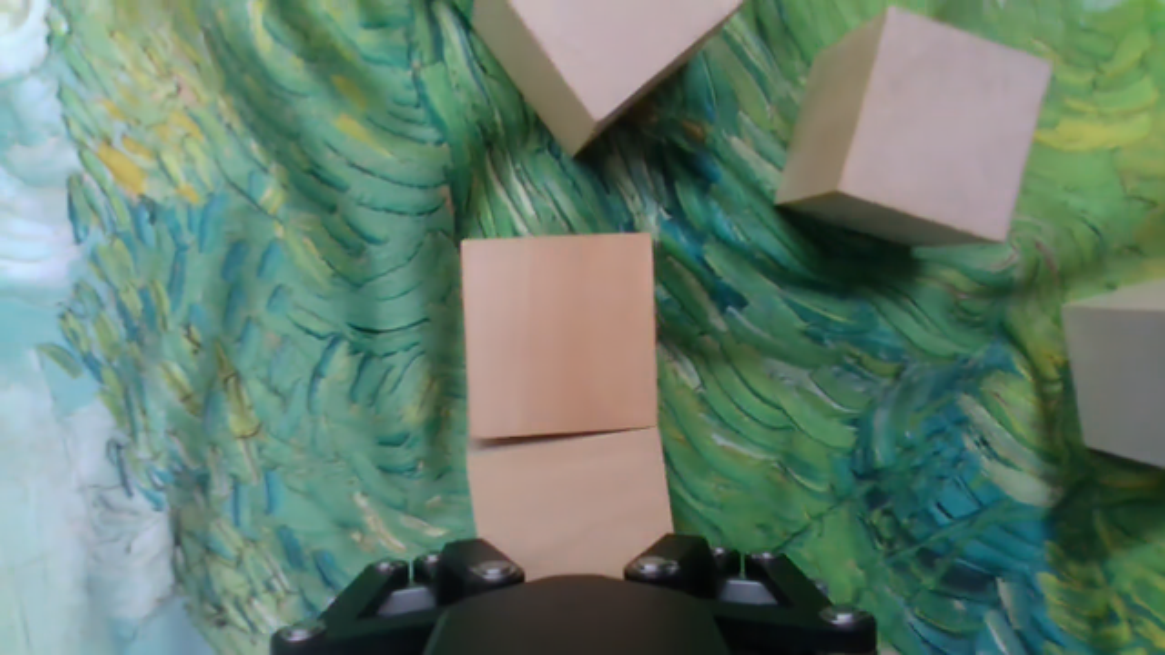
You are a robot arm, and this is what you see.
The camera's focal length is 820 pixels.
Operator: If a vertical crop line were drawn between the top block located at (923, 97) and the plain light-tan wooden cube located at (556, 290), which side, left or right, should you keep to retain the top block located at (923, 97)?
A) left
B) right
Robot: B)
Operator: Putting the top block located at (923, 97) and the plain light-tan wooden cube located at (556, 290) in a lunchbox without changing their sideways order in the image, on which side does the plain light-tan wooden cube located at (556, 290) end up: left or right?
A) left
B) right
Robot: A)
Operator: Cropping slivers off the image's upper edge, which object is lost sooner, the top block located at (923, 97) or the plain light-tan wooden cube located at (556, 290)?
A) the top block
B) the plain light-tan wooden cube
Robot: A)
